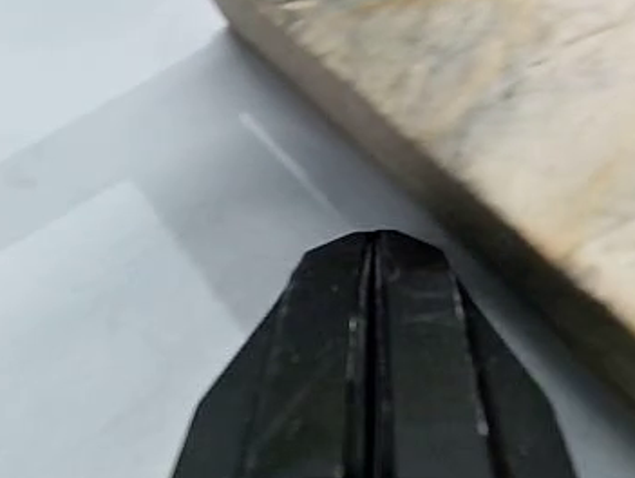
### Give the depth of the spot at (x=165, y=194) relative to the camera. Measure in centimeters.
11.3 cm.

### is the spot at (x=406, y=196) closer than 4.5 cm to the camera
No.

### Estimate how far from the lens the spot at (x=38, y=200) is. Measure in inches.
4.9 in.

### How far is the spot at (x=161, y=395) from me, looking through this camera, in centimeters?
9.3 cm.

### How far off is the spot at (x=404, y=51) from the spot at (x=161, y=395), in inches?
2.6 in.

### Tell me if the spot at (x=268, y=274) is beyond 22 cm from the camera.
No.

